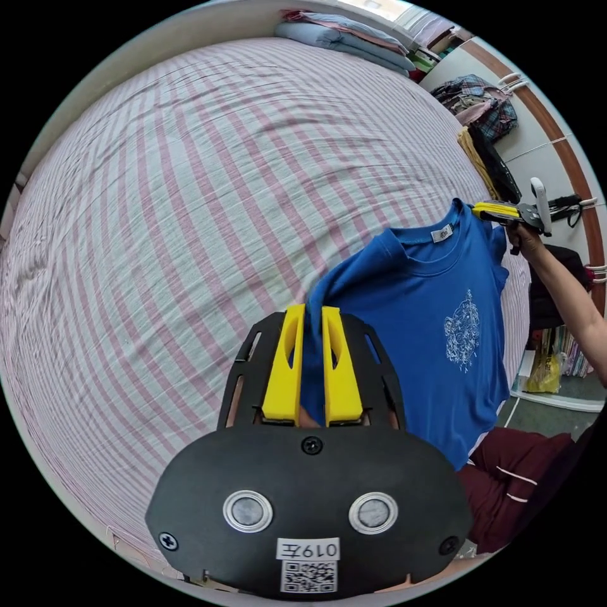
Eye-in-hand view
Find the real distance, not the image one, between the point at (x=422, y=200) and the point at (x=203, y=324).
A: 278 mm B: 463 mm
B
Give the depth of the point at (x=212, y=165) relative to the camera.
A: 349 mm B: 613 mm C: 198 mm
C
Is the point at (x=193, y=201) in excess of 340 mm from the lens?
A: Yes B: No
B
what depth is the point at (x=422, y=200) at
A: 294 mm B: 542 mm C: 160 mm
A
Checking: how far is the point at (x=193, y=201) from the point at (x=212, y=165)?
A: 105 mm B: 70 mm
B
